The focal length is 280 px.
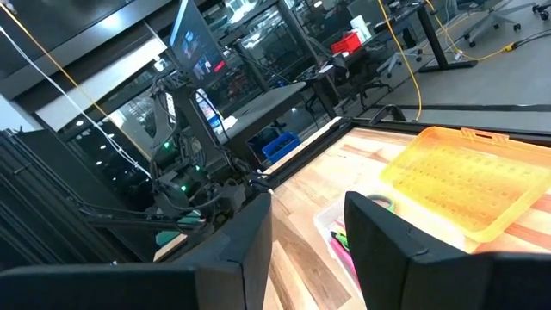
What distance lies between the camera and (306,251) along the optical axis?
477 millimetres

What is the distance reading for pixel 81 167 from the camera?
2.768 metres

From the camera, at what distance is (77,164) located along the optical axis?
2708 mm

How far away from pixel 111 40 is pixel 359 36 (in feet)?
8.882

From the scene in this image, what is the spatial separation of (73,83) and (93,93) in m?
0.204

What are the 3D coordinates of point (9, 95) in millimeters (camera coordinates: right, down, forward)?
(-2812, -618, 2865)

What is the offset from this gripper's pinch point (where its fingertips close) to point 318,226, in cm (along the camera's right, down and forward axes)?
(5.3, 10.6, 37.2)

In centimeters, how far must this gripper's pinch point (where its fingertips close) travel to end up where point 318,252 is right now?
37.9

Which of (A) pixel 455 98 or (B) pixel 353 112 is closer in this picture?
(A) pixel 455 98

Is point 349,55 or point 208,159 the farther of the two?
point 349,55

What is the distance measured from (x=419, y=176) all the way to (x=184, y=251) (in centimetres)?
60.2

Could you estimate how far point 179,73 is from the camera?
710 mm

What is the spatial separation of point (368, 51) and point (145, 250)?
9.698ft

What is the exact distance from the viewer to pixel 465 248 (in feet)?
1.011

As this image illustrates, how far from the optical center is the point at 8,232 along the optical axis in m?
2.187

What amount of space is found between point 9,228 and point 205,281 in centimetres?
309.5

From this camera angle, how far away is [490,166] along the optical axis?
0.374 metres

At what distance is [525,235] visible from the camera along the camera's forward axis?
0.292 meters

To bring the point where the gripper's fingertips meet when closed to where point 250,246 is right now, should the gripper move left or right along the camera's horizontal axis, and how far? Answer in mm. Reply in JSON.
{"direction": "left", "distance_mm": 18}

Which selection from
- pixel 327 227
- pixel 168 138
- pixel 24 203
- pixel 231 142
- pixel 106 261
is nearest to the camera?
pixel 327 227

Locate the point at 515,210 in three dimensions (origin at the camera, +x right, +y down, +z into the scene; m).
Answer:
(0.257, 0.061, 0.303)

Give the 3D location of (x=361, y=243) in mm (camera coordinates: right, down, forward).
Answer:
(25, 27, 85)

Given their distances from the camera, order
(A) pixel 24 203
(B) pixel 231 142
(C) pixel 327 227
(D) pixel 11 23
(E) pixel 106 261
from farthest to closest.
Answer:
(D) pixel 11 23
(A) pixel 24 203
(B) pixel 231 142
(E) pixel 106 261
(C) pixel 327 227

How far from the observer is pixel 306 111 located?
3.651m

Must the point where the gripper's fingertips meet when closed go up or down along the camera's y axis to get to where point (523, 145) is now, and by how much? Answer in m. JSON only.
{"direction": "up", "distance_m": 0.029}

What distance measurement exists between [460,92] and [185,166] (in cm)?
265.8

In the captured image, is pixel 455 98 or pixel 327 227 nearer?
pixel 327 227
